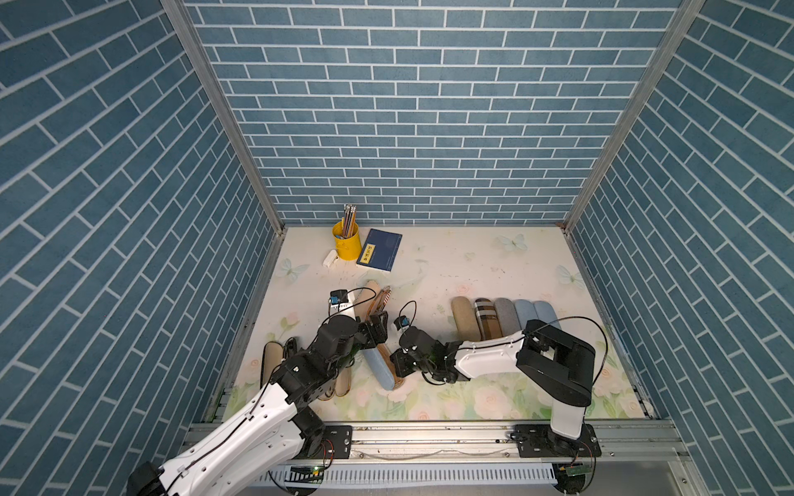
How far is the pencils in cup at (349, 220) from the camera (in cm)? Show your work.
Opposite edges: (348, 237), (350, 203)
True size ≈ 11.9 cm
Size in the image = √((350 - 348)² + (237 - 203)²) = 34 px
Focal length ≈ 300 px
Depth = focal length × true size / size in the image = 300 × 11.9 / 34 = 105.0 cm
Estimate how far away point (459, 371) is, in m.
0.641
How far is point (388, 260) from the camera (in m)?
1.110
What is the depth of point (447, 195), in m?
1.154
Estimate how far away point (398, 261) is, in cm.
111.9
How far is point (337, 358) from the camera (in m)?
0.574
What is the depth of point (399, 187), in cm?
112.2
